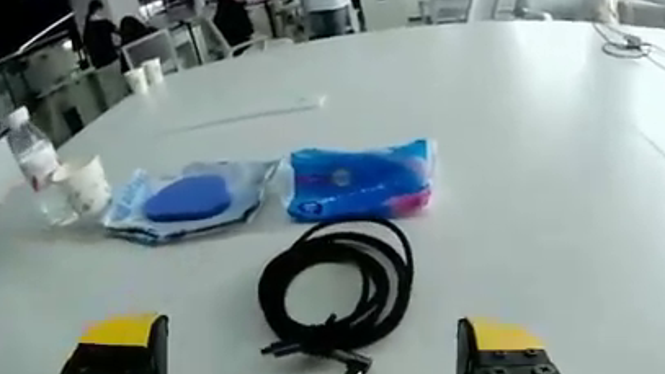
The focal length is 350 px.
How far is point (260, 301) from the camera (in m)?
0.225
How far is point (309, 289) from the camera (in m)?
0.241
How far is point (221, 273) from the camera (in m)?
0.274
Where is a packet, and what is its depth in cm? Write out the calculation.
Position in the image: (363, 180)
Opposite edges: (294, 188), (432, 176)
Apparent span = sqrt((432 - 294)^2 + (188 - 176)^2) = 139 px
Actual span: about 13.1 cm
Distance from the camera = focal length * actual span / apparent span = 350 * 13.1 / 139 = 33.0 cm
